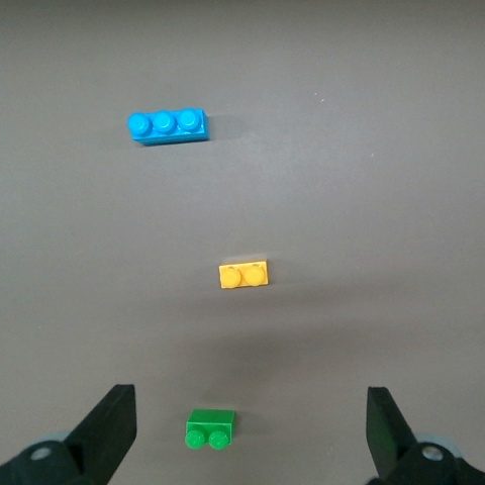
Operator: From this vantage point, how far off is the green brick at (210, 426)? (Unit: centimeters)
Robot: It's roughly 53.6 centimeters from the lens.
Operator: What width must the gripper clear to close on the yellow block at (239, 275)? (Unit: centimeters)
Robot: 3.2 centimeters wide.
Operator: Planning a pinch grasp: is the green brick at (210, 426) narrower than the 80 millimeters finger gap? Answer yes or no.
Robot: yes
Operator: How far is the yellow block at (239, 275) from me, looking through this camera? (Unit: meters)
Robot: 0.511 meters.
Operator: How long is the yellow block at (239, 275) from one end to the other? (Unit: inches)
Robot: It's about 2.4 inches long.
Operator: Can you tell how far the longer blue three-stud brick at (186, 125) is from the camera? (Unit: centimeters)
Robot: Its depth is about 49.0 centimeters.
